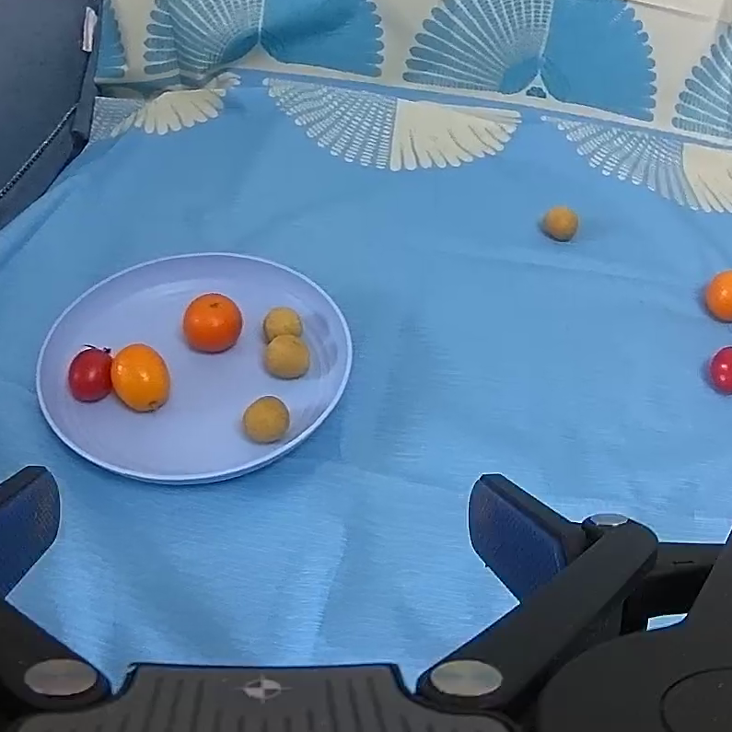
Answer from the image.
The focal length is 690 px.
To crop this photo so the orange at (136, 374) is cut out but the small yellow fruit at (264, 420) stays in, which side should be trimmed: right or left? left
Taking x to grow rightward, would the offset dx = x_object - x_centre for the plate at (192, 440) be negative or positive? negative
A vertical line starts at the photo's centre and slides sideways. To cross the plate at (192, 440) before reaching a side edge, which way should it slide, right or left? left
Would turning the camera left reduce the error in centring the red tomato at (90, 382)? yes
Is the orange at (136, 374) lost if only the right half of the frame is kept? yes
Suppose I mirror this picture across its horizontal axis. Would the red tomato at (90, 382) then appear on the left or right? left
